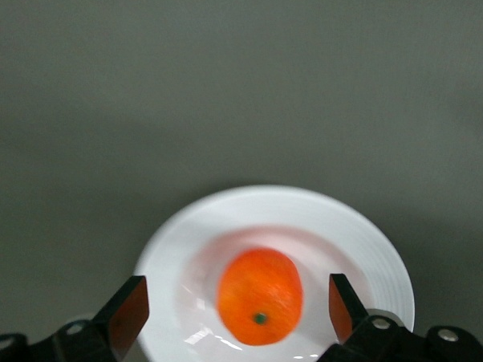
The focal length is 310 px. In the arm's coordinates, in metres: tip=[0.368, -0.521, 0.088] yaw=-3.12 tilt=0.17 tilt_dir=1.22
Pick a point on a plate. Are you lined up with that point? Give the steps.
Plate: pixel (323, 234)
Going straight down, the gripper lands at: (251, 234)
Gap right in the image ≈ 0.054 m
Gap up in the image ≈ 0.001 m
Image right, in the arm's axes = (cos(yaw), sin(yaw)) = (cos(-3.12), sin(-3.12)) = (-1.000, -0.022)
Image up, in the arm's axes = (-sin(yaw), cos(yaw)) = (0.022, -1.000)
Move = gap right × image right + gap up × image up = 0.054 × (-1.000, -0.022) + 0.001 × (0.022, -1.000) = (-0.054, -0.002) m
Target = tip + move = (0.368, -0.521) + (-0.054, -0.002) = (0.314, -0.523) m
Length of the move = √((-0.054)² + (-0.002)²) = 0.054 m
Lined up (within 0.02 m)? 0.054 ≥ 0.02, so no
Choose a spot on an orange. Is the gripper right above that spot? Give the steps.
Orange: pixel (259, 290)
Going straight down, the gripper lands at: (251, 234)
Gap right in the image ≈ 0.007 m
Gap up in the image ≈ -0.024 m
Image right, in the arm's axes = (cos(yaw), sin(yaw)) = (cos(-3.12), sin(-3.12)) = (-1.000, -0.022)
Image up, in the arm's axes = (-sin(yaw), cos(yaw)) = (0.022, -1.000)
Move = gap right × image right + gap up × image up = 0.007 × (-1.000, -0.022) + (-0.024) × (0.022, -1.000) = (-0.008, 0.024) m
Target = tip + move = (0.368, -0.521) + (-0.008, 0.024) = (0.360, -0.497) m
Length of the move = √((-0.008)² + 0.024²) = 0.025 m
Lined up (within 0.02 m)? 0.025 ≥ 0.02, so no
